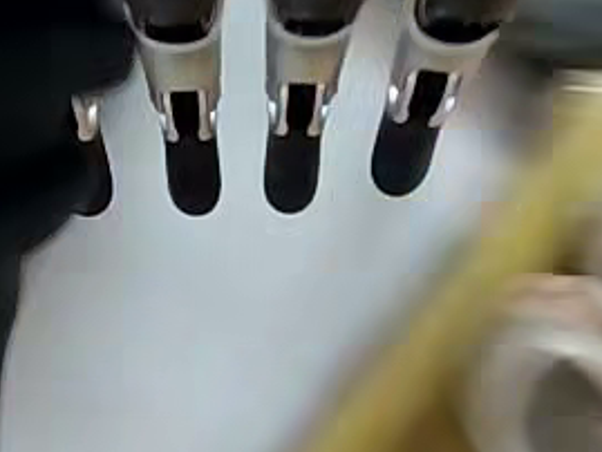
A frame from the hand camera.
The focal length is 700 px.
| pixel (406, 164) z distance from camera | 7.5in |
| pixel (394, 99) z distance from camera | 7.1in |
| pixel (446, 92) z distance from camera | 6.8in |
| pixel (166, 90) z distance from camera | 6.2in |
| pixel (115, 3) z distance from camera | 2.6in |
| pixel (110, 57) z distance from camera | 2.6in |
